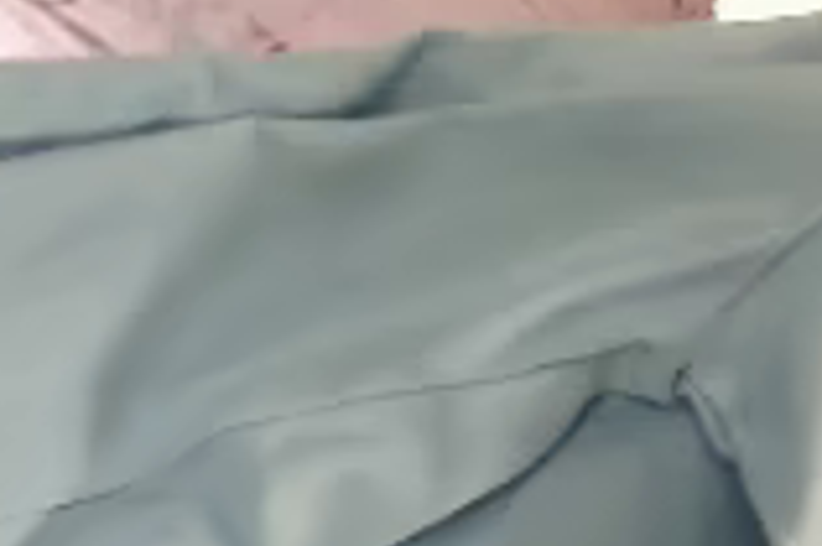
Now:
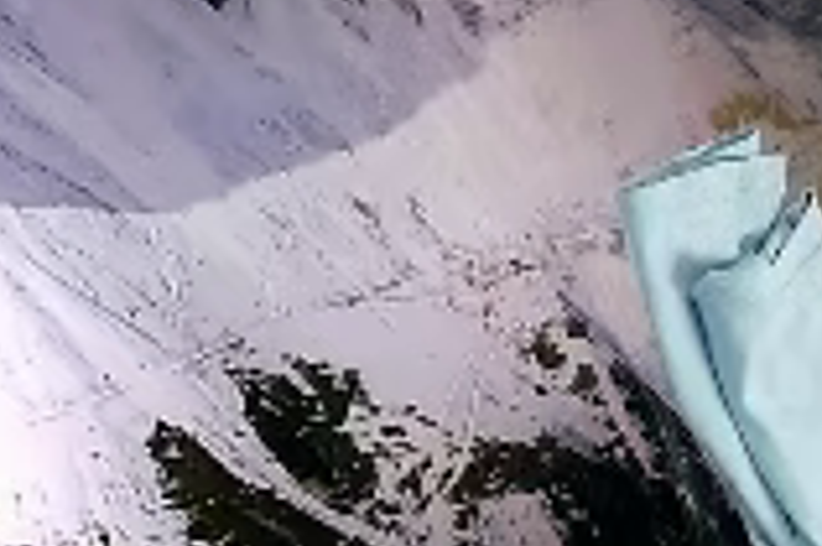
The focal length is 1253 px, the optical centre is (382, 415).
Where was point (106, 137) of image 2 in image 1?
out of view
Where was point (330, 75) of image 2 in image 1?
out of view
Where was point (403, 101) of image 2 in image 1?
out of view
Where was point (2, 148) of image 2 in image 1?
out of view
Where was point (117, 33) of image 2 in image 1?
out of view
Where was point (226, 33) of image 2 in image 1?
out of view
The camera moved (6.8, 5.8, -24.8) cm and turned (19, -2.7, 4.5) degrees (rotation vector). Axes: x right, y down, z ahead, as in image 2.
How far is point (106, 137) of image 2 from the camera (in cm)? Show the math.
Match in image 1: out of view, so can't triangulate
Depth by eye ≈ 48.5 cm
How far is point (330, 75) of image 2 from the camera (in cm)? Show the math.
Match in image 1: out of view, so can't triangulate
Depth by eye ≈ 57.6 cm
